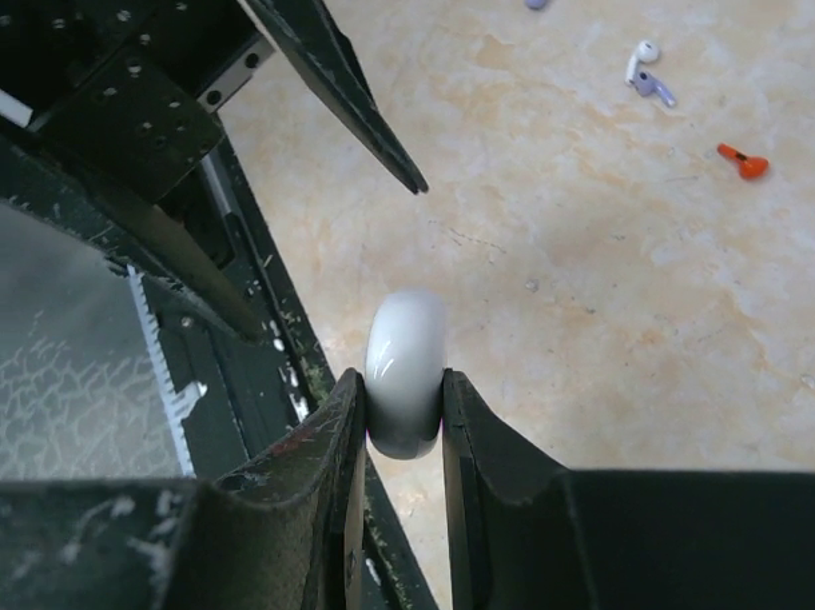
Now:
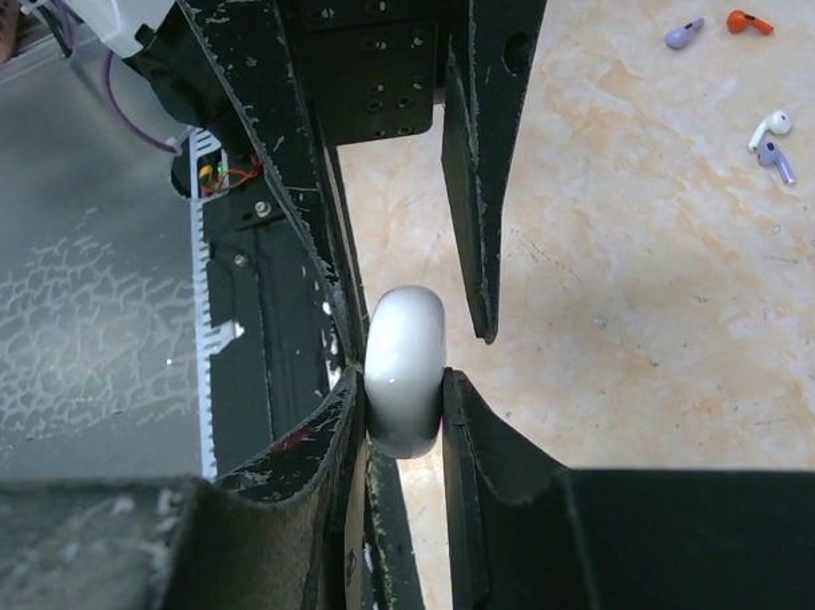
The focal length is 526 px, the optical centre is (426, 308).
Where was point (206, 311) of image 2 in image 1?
[168, 379]
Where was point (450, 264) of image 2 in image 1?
[382, 270]
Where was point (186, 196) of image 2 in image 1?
[124, 275]
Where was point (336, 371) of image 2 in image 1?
[301, 402]
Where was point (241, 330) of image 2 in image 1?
[204, 388]
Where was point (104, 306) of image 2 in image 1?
[73, 402]
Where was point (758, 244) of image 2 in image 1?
[658, 171]
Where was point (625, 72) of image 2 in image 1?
[498, 44]
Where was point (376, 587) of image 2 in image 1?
[388, 599]
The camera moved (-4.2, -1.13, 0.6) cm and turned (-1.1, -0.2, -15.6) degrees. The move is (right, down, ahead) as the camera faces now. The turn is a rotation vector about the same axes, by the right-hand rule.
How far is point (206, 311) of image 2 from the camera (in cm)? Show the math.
Same point in image 1: (168, 379)
Lens distortion: small
Corrected for the turn = (168, 379) rotated by (1.1, 0.2, 15.6) degrees = (162, 297)
Disparity in x = 162 - 206 = -44 px
Pixels from centre = 162 - 426 = -264 px
Depth = (focal length * move right - pixels from centre * move ahead) / disparity = (526 * (-4.2) - (-264) * 0.6) / (-44) = (-2209.2 - (-158.4)) / (-44) = -2050.8 / (-44) = 46.6 cm
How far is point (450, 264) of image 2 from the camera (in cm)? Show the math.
Same point in image 1: (382, 270)
Lens distortion: small
Corrected for the turn = (382, 270) rotated by (1.1, 0.2, 15.6) degrees = (397, 250)
Disparity in x = 397 - 450 = -53 px
Pixels from centre = 397 - 426 = -29 px
Depth = (focal length * move right - pixels from centre * move ahead) / disparity = (526 * (-4.2) - (-29) * 0.6) / (-53) = (-2209.2 - (-17.4)) / (-53) = -2191.8 / (-53) = 41.4 cm
